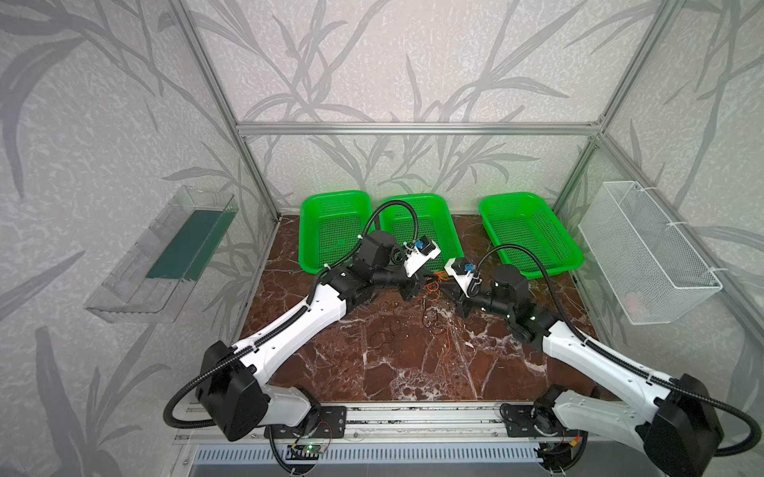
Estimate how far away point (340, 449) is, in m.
0.717
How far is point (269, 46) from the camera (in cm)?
80.1
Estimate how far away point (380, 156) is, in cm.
107.8
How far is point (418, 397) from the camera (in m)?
0.798
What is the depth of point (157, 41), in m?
0.682
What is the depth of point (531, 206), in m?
1.177
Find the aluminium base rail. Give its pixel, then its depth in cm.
(368, 423), 76.7 cm
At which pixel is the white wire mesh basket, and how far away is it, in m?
(657, 279), 0.634 m
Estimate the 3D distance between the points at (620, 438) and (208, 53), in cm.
128.9
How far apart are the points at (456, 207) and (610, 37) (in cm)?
70.1
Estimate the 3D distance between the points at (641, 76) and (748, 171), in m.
0.408
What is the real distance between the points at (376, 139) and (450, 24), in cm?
39.8
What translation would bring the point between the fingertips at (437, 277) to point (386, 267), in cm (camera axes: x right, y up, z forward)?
-11.8, 3.4, -10.4
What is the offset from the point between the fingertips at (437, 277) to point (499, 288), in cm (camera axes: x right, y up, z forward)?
11.4, -0.8, -12.3
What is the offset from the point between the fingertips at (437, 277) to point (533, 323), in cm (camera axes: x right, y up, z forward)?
17.0, -7.1, -15.0
